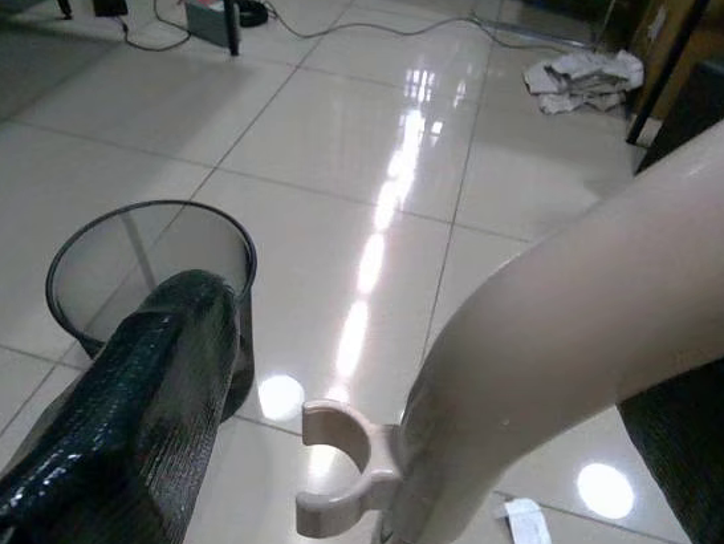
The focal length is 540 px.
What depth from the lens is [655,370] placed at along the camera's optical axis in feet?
0.220

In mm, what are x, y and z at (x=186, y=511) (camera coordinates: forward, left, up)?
(80, 26, -35)

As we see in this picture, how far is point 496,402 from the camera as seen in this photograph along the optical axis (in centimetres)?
7.5

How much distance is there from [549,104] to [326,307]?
92.4 centimetres

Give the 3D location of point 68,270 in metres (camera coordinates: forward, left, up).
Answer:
(0.646, 0.350, 0.002)

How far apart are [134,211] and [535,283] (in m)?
0.694

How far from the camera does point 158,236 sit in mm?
724

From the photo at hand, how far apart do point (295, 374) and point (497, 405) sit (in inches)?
30.62

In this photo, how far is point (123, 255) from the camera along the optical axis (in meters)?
0.718

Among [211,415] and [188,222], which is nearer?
[211,415]

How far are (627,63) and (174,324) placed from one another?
5.404ft

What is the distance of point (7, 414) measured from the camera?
75.9 cm

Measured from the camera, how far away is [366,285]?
96.0 centimetres

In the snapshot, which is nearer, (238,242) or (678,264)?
(678,264)

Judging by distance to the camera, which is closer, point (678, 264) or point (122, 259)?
point (678, 264)

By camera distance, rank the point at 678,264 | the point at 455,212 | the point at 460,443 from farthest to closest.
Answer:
the point at 455,212, the point at 460,443, the point at 678,264

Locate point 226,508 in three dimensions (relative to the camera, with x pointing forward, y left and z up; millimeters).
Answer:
(691, 172, -300)

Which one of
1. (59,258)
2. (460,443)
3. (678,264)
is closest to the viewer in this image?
(678,264)

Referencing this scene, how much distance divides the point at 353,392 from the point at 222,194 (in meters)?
0.519

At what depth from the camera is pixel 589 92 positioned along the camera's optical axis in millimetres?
1443

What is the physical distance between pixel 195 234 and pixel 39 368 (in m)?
0.335

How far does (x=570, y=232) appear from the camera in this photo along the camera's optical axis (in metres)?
0.073

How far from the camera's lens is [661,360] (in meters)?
0.066
